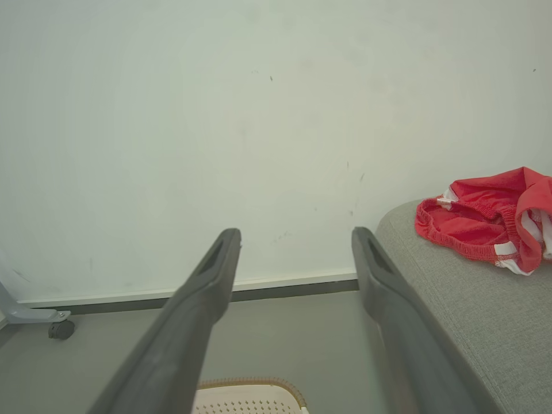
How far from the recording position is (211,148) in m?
0.668

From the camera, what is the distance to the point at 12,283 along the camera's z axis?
900 mm

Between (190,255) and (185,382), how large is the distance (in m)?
0.754

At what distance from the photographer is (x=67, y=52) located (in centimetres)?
63.0

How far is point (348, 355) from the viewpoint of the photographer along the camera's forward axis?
594 millimetres

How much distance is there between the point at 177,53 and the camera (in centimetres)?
60.5

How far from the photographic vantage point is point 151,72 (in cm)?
62.5

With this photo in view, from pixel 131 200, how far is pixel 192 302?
74.8 centimetres

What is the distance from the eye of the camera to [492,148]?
579 millimetres

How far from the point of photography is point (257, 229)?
0.730m

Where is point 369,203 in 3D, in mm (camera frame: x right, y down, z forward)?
(231, -11, 666)

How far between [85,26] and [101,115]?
174 mm

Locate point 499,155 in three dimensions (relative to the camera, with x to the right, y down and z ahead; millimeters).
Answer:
(511, -120, 582)

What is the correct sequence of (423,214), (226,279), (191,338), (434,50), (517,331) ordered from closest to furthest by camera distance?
(191,338), (226,279), (517,331), (423,214), (434,50)

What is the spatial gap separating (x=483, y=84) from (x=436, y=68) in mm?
108

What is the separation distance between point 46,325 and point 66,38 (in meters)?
0.812

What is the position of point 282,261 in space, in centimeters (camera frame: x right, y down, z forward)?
(1.8, 14.8, 75.6)

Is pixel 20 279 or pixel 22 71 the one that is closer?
pixel 22 71

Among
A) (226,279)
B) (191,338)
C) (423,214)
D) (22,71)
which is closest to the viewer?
(191,338)

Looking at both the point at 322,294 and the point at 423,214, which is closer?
the point at 423,214

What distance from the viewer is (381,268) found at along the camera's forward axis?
0.283ft

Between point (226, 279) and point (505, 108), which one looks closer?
point (226, 279)

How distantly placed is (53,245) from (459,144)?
1.091 m
